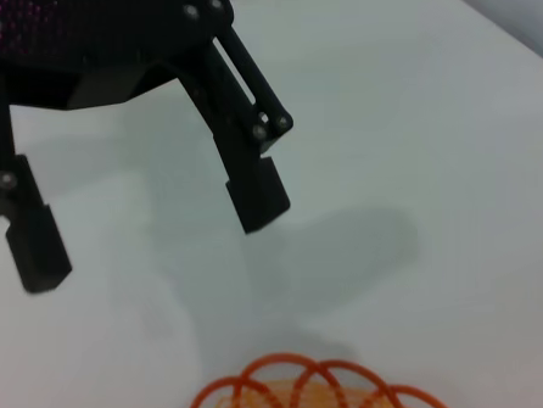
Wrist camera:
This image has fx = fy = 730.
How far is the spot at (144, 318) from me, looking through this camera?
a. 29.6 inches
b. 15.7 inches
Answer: b
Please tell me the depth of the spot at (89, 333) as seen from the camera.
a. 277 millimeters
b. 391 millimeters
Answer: b
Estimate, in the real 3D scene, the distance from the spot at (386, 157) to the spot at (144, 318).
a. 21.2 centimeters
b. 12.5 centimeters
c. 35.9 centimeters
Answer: a
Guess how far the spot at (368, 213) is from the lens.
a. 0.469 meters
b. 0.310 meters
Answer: a
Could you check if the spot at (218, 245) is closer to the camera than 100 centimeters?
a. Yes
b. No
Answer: a
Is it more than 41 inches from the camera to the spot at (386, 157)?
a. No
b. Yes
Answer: a
